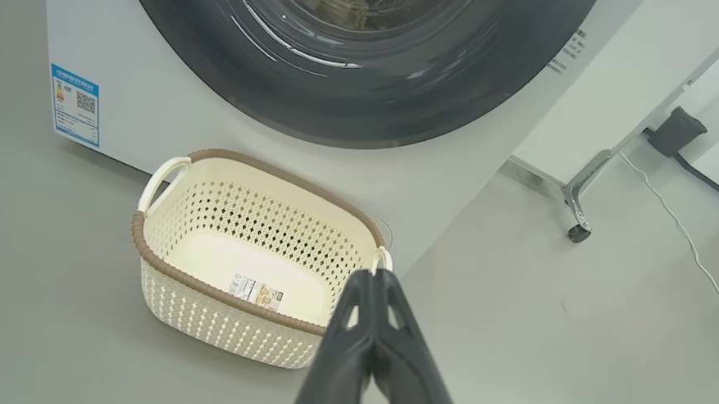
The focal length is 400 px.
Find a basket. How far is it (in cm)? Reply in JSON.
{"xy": [252, 242], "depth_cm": 62.3}
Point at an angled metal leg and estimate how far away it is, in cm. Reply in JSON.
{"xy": [580, 233], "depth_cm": 121.1}
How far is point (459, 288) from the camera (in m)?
0.80
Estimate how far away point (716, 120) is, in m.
3.20
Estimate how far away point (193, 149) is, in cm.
56.3
